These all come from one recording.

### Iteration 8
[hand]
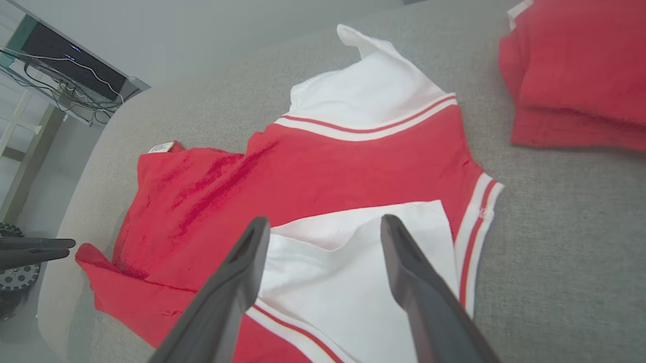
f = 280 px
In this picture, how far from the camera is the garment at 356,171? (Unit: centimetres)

22.7 cm

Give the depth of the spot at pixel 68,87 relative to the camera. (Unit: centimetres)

134.9 cm

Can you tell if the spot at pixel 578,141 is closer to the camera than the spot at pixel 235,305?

No


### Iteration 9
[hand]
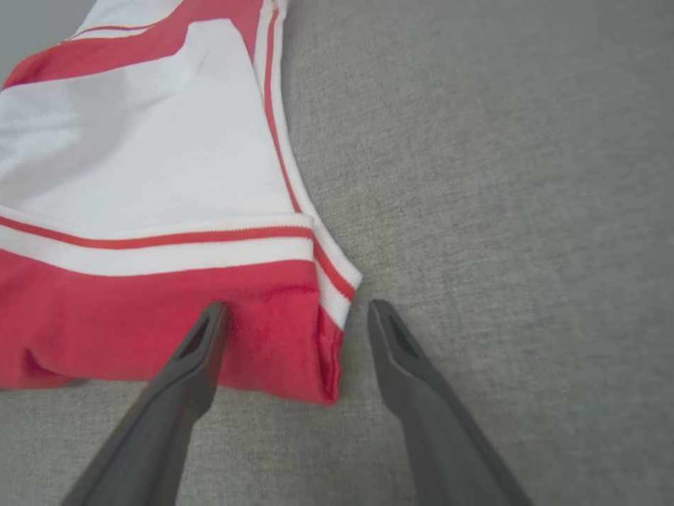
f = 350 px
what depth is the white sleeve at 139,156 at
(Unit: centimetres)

14.4 cm

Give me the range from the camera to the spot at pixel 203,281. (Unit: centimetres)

10.8 cm


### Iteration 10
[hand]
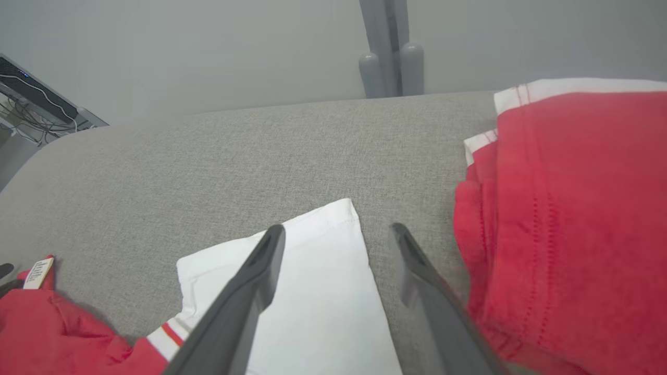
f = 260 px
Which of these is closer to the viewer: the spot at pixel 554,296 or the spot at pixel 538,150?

The spot at pixel 554,296

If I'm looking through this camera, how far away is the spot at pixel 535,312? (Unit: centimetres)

8.1 cm


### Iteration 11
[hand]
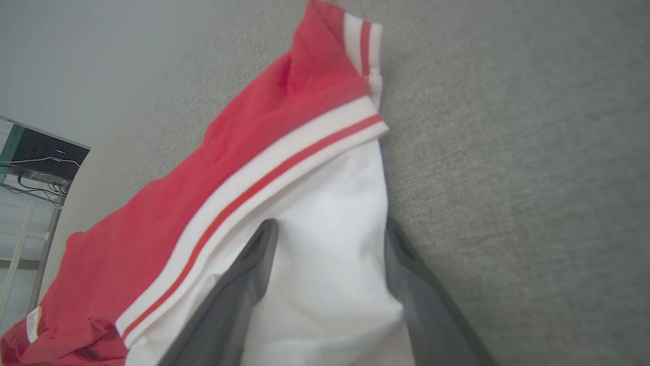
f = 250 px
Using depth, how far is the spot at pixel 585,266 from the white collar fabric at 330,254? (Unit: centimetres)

7.5 cm

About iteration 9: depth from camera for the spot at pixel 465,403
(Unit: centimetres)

8.6 cm

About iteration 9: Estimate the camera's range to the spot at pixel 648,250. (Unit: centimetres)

8.4 cm


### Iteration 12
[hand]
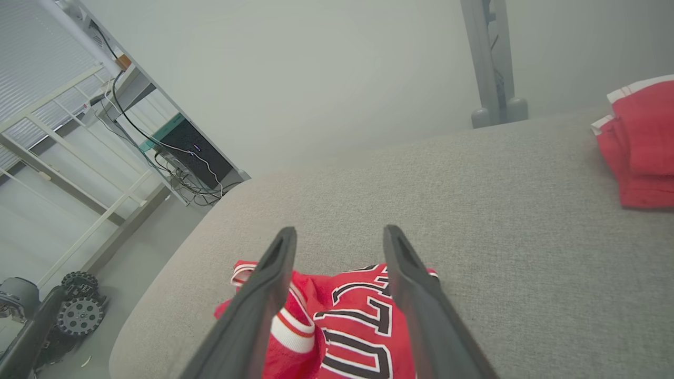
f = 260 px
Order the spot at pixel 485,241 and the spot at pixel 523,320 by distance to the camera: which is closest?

The spot at pixel 523,320

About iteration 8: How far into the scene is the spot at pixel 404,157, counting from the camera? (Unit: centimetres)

21.2 cm

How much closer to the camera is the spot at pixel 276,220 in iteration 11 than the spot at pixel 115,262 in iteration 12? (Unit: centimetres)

168.0 cm

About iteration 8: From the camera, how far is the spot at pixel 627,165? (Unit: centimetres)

15.2 cm

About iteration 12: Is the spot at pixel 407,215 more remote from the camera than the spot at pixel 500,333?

Yes

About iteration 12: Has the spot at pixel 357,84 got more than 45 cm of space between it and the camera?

Yes

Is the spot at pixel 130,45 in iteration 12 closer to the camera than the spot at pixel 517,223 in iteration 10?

No

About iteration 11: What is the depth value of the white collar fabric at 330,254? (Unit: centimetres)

9.6 cm

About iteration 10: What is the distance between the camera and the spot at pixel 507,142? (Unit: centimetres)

11.8 cm

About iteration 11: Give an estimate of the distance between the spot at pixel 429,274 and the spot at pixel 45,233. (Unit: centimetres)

250.7 cm

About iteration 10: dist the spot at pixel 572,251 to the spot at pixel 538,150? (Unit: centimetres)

4.5 cm

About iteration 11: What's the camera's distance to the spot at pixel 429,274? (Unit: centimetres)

7.3 cm

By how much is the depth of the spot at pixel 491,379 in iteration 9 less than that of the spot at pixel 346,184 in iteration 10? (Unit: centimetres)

10.7 cm

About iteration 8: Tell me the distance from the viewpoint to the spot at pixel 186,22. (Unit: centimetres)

73.5 cm

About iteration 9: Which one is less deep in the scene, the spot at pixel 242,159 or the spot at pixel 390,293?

The spot at pixel 390,293

